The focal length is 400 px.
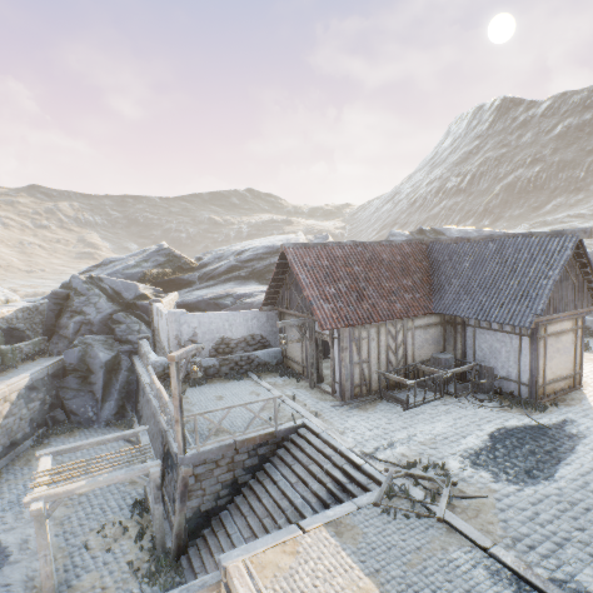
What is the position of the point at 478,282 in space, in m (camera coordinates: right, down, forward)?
(7.26, -0.56, 15.40)

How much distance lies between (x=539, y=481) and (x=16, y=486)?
19.2m

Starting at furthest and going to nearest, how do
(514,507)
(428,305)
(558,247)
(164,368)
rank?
(164,368), (428,305), (558,247), (514,507)

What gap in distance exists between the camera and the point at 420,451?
1107 centimetres

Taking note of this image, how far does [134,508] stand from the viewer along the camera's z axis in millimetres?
14701

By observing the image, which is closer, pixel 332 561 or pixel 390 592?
pixel 390 592

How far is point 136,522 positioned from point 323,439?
7.24 meters

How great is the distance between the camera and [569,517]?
26.1 ft

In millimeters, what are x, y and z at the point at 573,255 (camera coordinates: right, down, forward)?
(10121, -1471, 13872)

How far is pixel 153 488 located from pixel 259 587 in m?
6.07

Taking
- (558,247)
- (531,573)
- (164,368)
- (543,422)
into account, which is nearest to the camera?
(531,573)

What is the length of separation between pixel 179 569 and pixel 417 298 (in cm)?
1246

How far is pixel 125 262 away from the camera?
34.1 meters

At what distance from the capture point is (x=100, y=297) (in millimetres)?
26429

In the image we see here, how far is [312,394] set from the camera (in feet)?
52.6

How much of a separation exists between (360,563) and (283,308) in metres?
12.2

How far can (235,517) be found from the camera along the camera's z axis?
12.0 m

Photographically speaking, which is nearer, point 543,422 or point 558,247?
point 543,422

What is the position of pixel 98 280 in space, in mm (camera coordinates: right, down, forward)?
(-12998, -1000, 27591)

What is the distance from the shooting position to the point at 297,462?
1238cm

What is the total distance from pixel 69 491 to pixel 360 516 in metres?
7.72

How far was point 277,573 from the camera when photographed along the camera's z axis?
23.9ft

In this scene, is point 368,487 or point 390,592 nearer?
point 390,592
